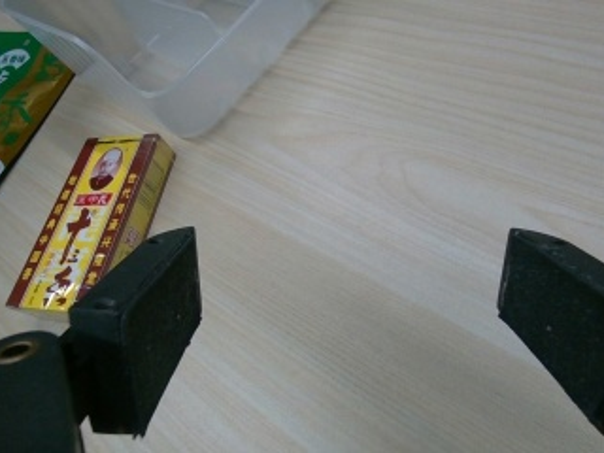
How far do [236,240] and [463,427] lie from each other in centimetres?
14.7

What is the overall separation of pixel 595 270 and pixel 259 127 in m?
0.232

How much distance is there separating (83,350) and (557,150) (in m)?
0.229

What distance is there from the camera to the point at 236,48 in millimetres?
259

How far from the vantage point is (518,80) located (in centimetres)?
23.6

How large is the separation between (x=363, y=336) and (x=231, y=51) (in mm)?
188

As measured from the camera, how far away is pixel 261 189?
251 millimetres

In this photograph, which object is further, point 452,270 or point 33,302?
point 33,302

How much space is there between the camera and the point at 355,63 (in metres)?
0.280

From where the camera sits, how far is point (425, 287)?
0.195 metres

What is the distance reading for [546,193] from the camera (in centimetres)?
20.0

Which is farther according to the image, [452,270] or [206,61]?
[206,61]

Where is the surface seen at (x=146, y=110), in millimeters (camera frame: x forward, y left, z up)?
(273, 102, 77)

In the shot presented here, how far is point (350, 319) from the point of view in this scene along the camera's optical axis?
199 mm

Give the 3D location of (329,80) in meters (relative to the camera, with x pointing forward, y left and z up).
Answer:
(0.280, -0.019, 0.100)

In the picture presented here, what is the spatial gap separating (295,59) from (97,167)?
0.156 metres

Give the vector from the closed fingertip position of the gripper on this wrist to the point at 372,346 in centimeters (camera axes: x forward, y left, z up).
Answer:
(7.8, -2.1, -4.9)

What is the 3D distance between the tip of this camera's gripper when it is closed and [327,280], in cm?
10.2

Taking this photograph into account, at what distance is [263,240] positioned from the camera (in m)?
0.234

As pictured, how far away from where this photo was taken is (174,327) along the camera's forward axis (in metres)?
0.084

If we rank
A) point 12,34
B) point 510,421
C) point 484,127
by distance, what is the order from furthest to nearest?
1. point 12,34
2. point 484,127
3. point 510,421

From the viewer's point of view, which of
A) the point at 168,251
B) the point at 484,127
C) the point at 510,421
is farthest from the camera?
the point at 484,127

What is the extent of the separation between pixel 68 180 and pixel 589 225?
0.300 m

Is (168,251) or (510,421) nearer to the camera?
(168,251)

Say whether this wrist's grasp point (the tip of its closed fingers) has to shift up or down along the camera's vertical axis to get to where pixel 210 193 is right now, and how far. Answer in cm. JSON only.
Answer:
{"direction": "up", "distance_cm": 2.7}

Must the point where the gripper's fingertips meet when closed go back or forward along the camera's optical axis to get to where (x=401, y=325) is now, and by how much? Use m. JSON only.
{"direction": "forward", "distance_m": 0.078}

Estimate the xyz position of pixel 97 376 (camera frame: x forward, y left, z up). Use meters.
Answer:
(0.067, 0.033, -0.024)
